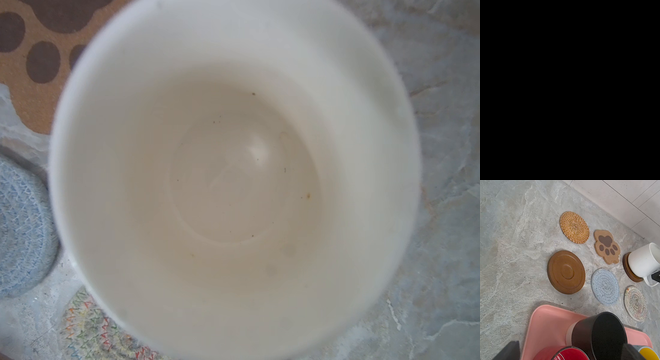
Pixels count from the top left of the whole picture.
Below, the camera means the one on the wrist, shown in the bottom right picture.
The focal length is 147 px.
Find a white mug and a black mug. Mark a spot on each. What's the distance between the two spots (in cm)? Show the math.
White mug: at (644, 260), depth ≈ 48.0 cm
Black mug: at (600, 338), depth ≈ 31.4 cm
Offset in the image plane ≈ 23.7 cm
Depth offset = 48.0 - 31.4 = 16.6 cm
Distance = √(offset in the image plane² + depth offset²) = √(23.7² + 16.6²) = 28.9 cm
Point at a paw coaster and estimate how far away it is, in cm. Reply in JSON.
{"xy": [606, 246], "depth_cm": 51.0}
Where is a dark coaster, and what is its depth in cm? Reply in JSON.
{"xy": [628, 269], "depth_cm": 52.0}
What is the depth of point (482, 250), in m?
0.303
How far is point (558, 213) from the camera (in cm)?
45.3
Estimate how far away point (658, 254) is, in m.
0.508
